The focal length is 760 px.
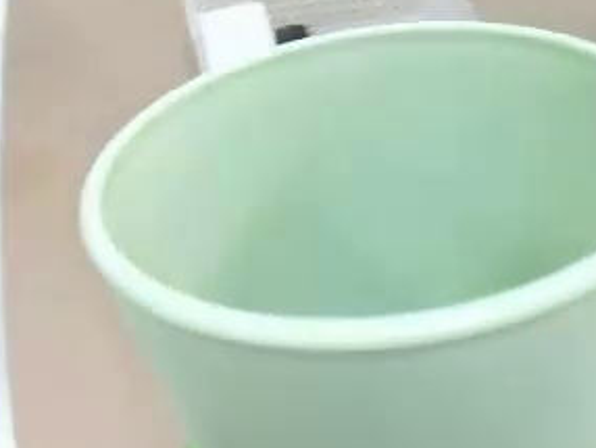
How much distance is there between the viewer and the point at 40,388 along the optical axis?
47.5 cm

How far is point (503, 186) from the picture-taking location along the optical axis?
14.0 centimetres

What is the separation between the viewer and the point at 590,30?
0.631m

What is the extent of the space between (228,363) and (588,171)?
0.074 metres

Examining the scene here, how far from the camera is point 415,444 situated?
8.3 centimetres

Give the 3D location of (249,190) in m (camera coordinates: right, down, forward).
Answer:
(-0.009, -0.006, 0.139)

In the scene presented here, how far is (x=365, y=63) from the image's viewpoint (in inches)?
5.38

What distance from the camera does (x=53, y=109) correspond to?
23.00 inches

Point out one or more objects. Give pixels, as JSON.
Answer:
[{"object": "pale green cup", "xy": [396, 301]}]

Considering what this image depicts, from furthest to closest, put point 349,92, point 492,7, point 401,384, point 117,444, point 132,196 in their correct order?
point 492,7 > point 117,444 > point 349,92 > point 132,196 > point 401,384

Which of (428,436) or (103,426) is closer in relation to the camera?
(428,436)

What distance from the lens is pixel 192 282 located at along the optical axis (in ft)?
0.437

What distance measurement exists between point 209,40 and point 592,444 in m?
0.471

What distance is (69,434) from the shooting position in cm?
46.1

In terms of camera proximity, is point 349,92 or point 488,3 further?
point 488,3

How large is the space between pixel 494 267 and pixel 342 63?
0.051 metres

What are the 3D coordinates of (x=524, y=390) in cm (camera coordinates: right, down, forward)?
(2.4, 1.8, 7.9)
